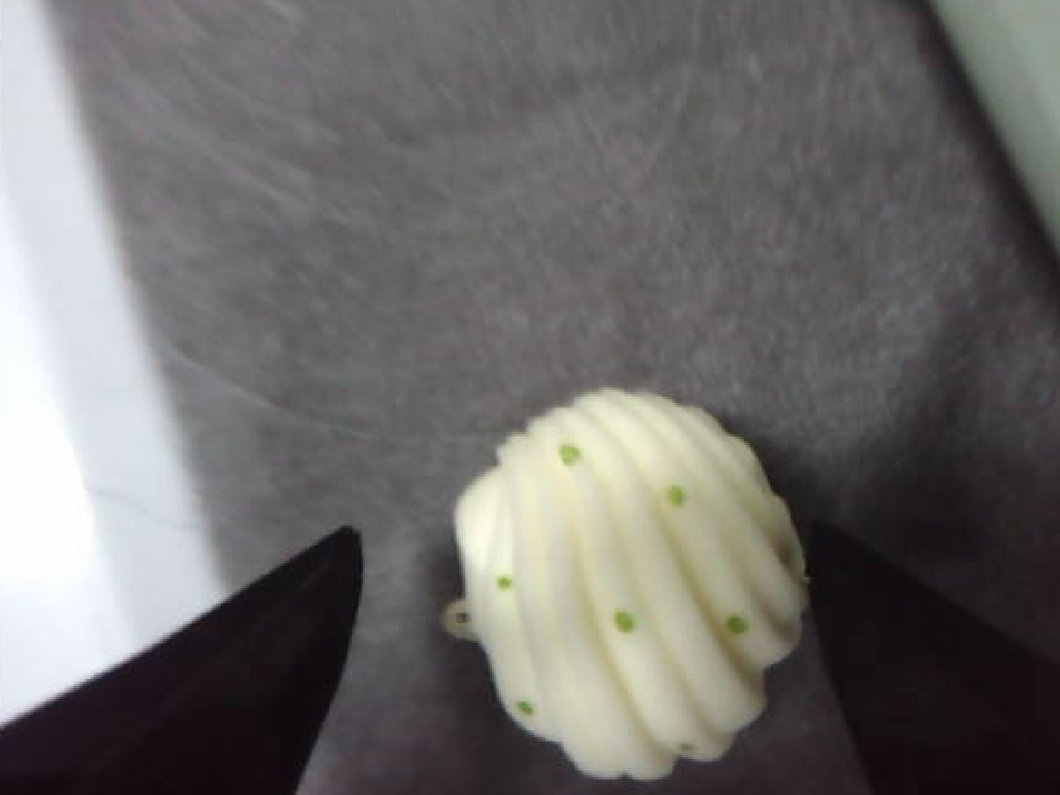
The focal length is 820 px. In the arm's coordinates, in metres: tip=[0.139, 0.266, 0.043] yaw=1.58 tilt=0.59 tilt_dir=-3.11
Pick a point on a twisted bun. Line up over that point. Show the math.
Twisted bun: at (625, 605)
Going straight down, the gripper lands at: (591, 553)
Error right in the image ≈ 0.004 m
Error up in the image ≈ -0.007 m
Image right, in the arm's axes = (cos(yaw), sin(yaw)) = (cos(1.58), sin(1.58)) = (-0.009, 1.000)
Image up, in the arm's axes = (-sin(yaw), cos(yaw)) = (-1.000, -0.009)
Move = error right × image right + error up × image up = 0.004 × (-0.009, 1.000) + (-0.007) × (-1.000, -0.009) = (0.007, 0.004) m
Goal = tip + move = (0.139, 0.266) + (0.007, 0.004) = (0.146, 0.270) m
Distance to move = √(0.007² + 0.004²) = 0.008 m
Already lined up (within 0.02 m)? 0.008 < 0.02, so yes
